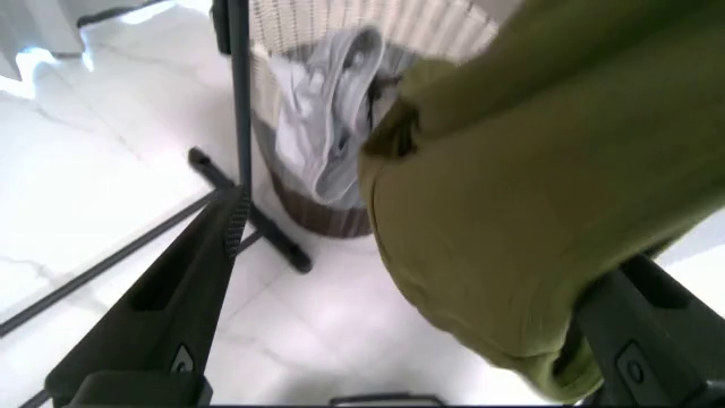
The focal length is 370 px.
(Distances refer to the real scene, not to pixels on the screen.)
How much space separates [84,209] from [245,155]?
407 mm

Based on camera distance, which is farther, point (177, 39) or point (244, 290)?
point (177, 39)

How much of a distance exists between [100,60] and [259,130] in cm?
66.4

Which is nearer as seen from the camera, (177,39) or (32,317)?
(32,317)

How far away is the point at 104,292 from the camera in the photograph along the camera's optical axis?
697mm

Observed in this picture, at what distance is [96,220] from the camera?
76.3cm

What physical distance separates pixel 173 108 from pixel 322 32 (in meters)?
0.49

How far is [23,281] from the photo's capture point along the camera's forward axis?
67.6 centimetres

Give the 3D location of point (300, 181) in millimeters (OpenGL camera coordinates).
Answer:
(-85, 31, -509)

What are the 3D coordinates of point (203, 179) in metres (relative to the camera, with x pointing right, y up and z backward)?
(-0.377, 0.059, -0.871)

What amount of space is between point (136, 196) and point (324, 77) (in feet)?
2.04

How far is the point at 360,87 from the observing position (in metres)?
0.41

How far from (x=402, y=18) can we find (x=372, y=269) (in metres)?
0.54

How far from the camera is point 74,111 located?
0.88 meters

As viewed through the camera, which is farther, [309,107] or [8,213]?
[8,213]

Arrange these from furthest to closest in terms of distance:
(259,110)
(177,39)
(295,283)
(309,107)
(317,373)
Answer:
1. (177,39)
2. (295,283)
3. (317,373)
4. (259,110)
5. (309,107)

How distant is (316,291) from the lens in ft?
2.61

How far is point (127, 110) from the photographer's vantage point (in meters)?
0.92

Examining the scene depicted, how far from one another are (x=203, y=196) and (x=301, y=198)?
0.27m

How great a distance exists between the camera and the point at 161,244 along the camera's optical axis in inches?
30.11

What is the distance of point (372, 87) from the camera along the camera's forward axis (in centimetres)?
44.3

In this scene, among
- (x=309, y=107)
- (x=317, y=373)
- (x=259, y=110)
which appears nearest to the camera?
(x=309, y=107)

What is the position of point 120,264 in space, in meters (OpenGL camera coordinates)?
(-0.484, -0.121, -0.729)
